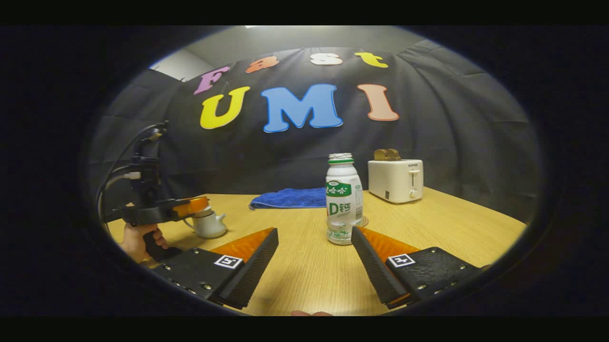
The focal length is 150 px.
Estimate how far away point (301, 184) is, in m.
0.64
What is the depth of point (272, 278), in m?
0.15
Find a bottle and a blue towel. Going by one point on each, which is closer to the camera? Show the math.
Bottle: at (343, 183), depth ≈ 20.5 cm
Blue towel: at (290, 197), depth ≈ 48.3 cm
Depths: 20.5 < 48.3
Closer to the camera: bottle
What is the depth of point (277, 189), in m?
0.66
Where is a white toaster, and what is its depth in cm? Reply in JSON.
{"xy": [394, 175], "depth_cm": 36.6}
